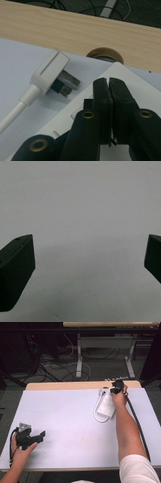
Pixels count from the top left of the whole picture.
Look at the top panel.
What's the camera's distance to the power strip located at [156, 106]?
The distance between the lens and the power strip located at [156, 106] is 10.9 cm.
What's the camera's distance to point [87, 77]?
The distance between the lens and point [87, 77] is 15.7 cm.
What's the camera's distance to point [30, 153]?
The distance between the lens and point [30, 153] is 5.4 cm.
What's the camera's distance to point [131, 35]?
The distance between the lens and point [131, 35] is 21.5 cm.
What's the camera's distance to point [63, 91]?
The distance between the lens and point [63, 91] is 13.7 cm.
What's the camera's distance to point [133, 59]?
The distance between the lens and point [133, 59] is 19.4 cm.
